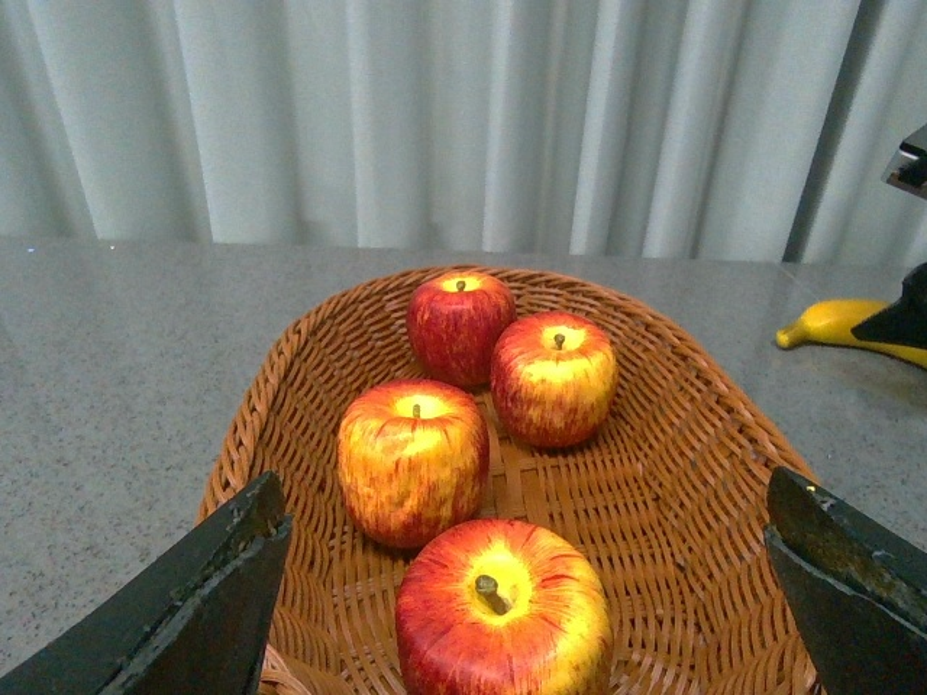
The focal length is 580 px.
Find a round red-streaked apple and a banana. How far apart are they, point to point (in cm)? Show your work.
Round red-streaked apple: pixel (500, 604), depth ≈ 17.1 cm
Banana: pixel (826, 325), depth ≈ 46.6 cm
Offset in the image plane ≈ 30.1 cm
Depth offset = 46.6 - 17.1 = 29.5 cm
Distance = √(offset in the image plane² + depth offset²) = √(30.1² + 29.5²) = 42.1 cm
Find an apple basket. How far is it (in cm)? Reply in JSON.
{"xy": [661, 498], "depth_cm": 29.4}
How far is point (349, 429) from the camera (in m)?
0.246
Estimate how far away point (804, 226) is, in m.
0.651
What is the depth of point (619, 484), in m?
0.308
